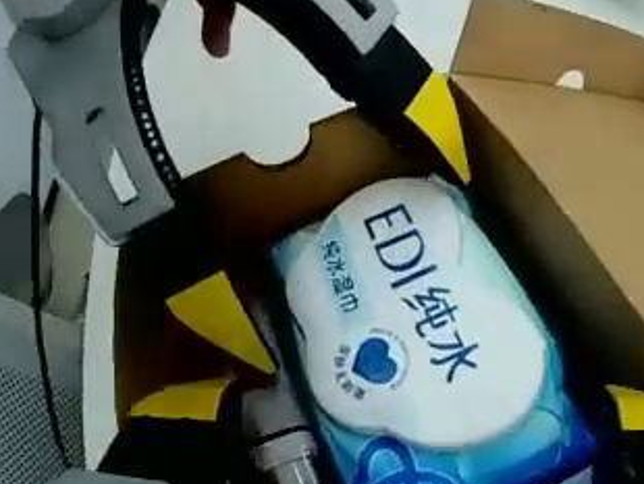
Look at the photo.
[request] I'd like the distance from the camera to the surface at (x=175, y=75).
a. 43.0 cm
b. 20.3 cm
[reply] a
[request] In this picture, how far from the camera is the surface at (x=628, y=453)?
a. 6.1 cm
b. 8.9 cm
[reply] a
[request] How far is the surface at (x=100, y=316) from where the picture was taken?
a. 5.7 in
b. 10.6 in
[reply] b
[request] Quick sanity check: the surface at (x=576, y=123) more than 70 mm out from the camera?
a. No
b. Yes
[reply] b
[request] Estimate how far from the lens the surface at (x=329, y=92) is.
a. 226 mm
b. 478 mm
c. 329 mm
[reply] c
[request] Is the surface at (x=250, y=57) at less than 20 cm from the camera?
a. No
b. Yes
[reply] a
